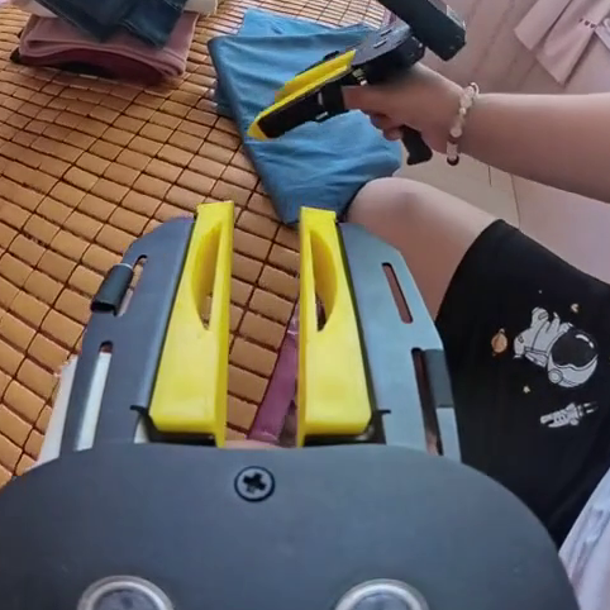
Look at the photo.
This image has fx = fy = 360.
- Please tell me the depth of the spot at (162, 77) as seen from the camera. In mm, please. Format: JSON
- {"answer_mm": 410}
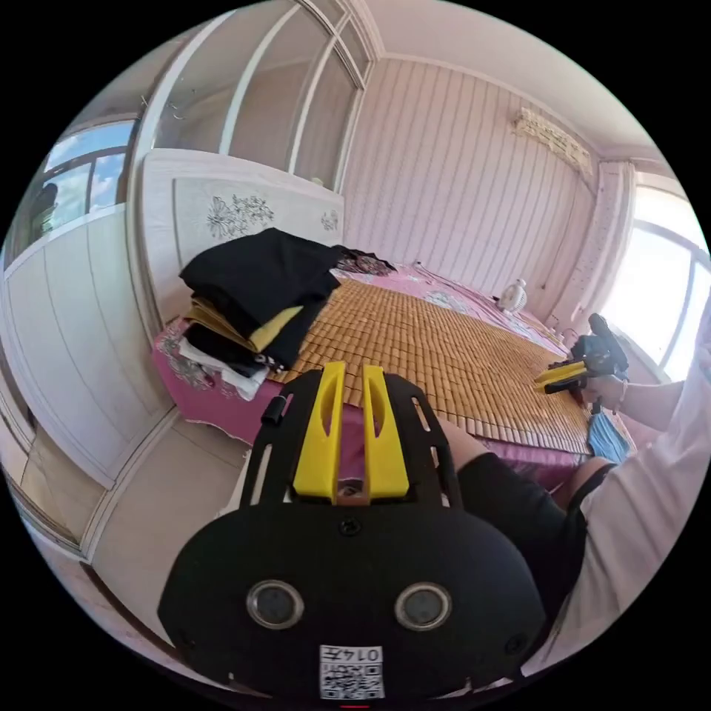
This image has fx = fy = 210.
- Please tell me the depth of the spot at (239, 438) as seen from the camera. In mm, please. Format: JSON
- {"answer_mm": 712}
